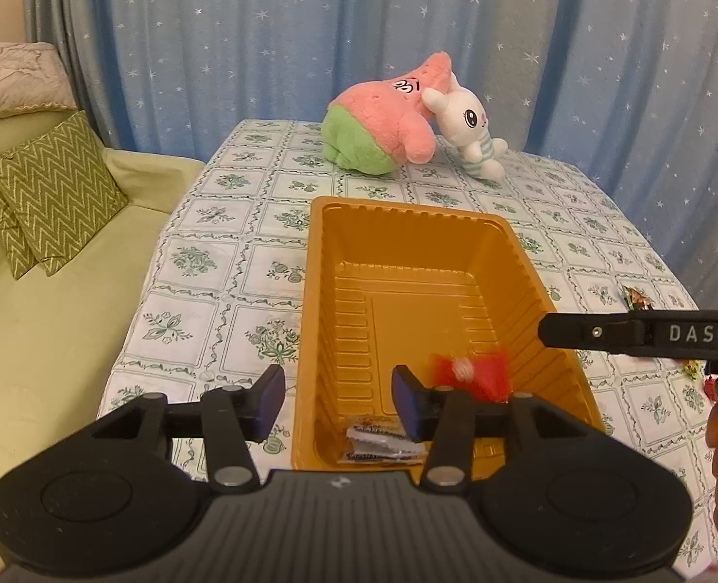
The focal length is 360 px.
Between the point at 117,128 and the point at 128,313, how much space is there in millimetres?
744

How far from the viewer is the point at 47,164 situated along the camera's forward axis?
26.55 inches

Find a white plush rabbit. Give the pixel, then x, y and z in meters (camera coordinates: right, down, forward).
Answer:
[467, 128], at (0.169, -0.250, 0.503)

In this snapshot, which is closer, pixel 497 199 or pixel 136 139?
pixel 497 199

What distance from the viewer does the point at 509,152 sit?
72.7 centimetres

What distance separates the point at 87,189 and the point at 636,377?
4.211ft

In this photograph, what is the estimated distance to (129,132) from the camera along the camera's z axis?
99.6 centimetres

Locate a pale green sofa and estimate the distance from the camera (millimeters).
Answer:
[59, 341], 611 millimeters

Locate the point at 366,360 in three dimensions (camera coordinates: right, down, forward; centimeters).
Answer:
(0.7, 5.9, 30.6)

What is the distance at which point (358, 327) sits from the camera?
1.087 feet

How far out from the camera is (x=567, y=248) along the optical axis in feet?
1.53

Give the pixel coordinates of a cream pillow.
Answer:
[10, 79]

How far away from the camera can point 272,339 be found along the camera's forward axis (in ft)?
1.01

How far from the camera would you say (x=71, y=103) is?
759 mm

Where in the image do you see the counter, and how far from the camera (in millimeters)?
(233, 269), 359 millimeters

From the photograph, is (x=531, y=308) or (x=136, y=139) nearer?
(x=531, y=308)

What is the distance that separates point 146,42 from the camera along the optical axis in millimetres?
767

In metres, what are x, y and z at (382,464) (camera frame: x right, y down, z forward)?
(0.013, 0.093, 0.179)

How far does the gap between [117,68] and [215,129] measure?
1.489 ft

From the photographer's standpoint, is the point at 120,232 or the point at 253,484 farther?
the point at 120,232

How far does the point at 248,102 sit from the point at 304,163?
0.48 m

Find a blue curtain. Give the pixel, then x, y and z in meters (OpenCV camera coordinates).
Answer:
(253, 50), at (-0.261, -0.613, 0.745)
